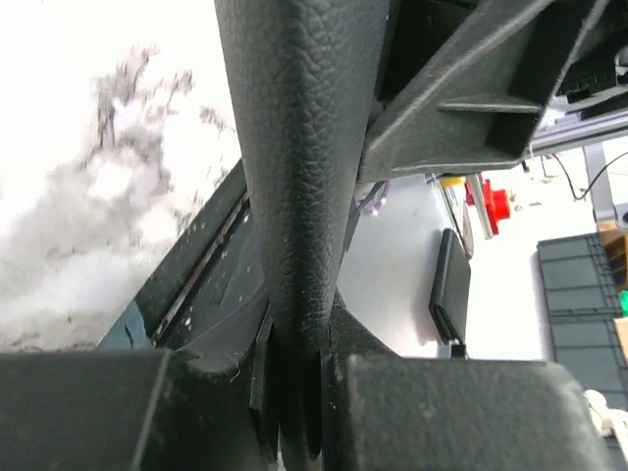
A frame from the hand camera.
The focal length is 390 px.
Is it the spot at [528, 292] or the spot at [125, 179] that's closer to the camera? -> the spot at [125, 179]
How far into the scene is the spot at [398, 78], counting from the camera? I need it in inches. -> 7.4 inches
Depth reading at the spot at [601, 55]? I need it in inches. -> 9.0 inches
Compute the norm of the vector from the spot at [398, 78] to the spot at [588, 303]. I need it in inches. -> 96.1 inches
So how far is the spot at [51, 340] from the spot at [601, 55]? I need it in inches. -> 13.0 inches
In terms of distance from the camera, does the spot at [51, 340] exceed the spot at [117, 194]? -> no
